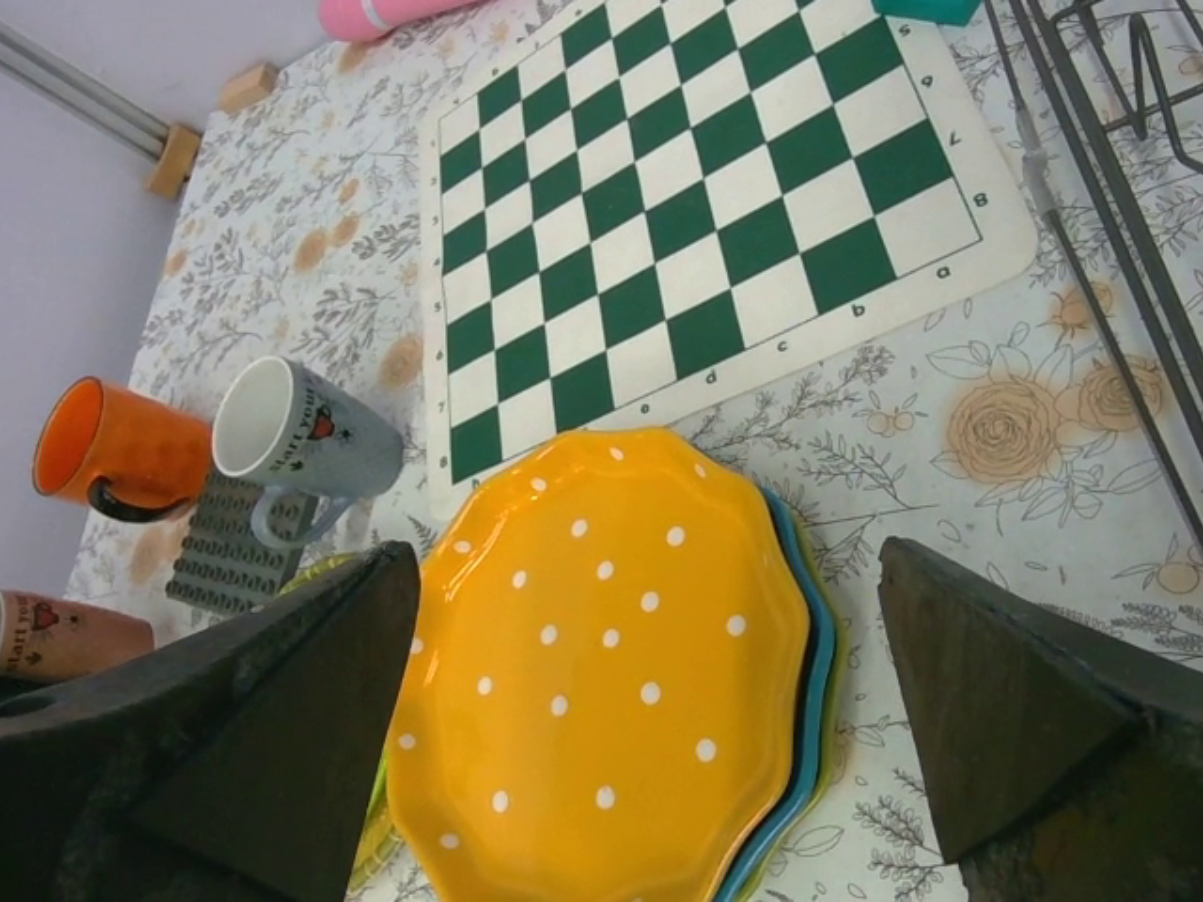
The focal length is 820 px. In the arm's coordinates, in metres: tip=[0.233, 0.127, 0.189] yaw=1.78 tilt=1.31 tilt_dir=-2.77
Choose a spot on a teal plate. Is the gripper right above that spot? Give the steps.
Teal plate: pixel (812, 641)
Going straight down, the gripper lands at: (922, 672)
Error right in the image ≈ -0.023 m
Error up in the image ≈ 0.007 m
Image right, in the arm's axes = (cos(yaw), sin(yaw)) = (cos(1.78), sin(1.78)) = (-0.208, 0.978)
Image up, in the arm's axes = (-sin(yaw), cos(yaw)) = (-0.978, -0.208)
Move = error right · image right + error up · image up = -0.023 · (-0.208, 0.978) + 0.007 · (-0.978, -0.208) = (-0.002, -0.024) m
Target = tip + move = (0.233, 0.127) + (-0.002, -0.024) = (0.231, 0.103) m
Distance to move = √((-0.002)² + (-0.024)²) = 0.024 m
Lined up (within 0.02 m)? 0.024 ≥ 0.02, so no
